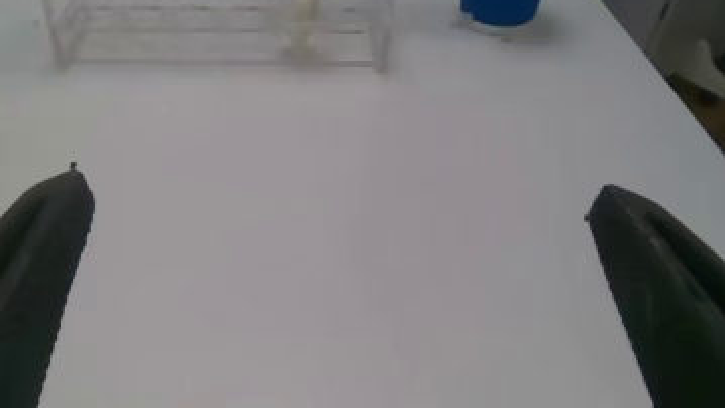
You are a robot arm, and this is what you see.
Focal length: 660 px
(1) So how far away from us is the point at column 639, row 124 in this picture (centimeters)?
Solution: 45.0 cm
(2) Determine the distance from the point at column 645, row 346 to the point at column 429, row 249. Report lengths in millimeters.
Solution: 243 mm
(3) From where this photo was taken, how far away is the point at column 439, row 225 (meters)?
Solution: 0.361 m
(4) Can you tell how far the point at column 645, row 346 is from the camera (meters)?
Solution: 0.104 m
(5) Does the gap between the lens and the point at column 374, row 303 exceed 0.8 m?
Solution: no
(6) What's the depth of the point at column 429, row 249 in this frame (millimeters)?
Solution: 347 mm
